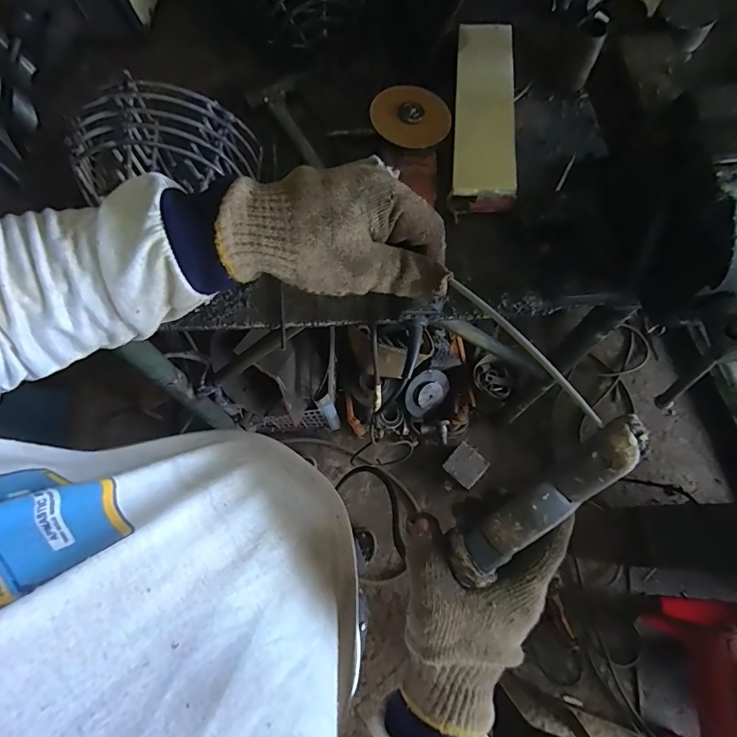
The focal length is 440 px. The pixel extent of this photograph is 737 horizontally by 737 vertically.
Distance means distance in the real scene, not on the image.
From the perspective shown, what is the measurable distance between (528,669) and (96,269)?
1.415m

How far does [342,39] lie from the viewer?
2.061ft

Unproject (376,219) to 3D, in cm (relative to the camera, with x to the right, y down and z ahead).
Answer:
(0.4, -8.6, 25.5)

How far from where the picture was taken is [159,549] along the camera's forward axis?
228 millimetres

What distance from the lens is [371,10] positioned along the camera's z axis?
0.613 meters

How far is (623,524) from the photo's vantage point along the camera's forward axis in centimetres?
119.2

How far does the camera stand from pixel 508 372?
52.95 inches

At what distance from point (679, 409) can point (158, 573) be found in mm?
1561

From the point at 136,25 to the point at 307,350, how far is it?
0.759m

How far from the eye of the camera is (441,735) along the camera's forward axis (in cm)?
27.6

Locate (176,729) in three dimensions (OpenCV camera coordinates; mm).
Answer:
(-79, 149, 181)

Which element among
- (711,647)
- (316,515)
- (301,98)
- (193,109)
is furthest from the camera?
(711,647)

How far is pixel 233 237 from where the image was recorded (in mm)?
248

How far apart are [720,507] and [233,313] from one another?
47.69 inches

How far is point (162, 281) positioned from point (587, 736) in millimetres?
1421

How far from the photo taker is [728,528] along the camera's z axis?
1021 mm

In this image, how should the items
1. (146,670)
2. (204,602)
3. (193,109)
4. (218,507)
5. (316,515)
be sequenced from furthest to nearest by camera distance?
(193,109)
(316,515)
(218,507)
(204,602)
(146,670)

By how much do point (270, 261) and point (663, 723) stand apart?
145.3 cm

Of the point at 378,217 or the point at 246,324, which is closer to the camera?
the point at 378,217

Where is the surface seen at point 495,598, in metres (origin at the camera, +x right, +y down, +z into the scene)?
(0.081, 0.146, 0.279)

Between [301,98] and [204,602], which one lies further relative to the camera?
[301,98]

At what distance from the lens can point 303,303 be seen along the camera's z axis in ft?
1.725

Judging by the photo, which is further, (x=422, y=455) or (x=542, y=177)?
(x=422, y=455)
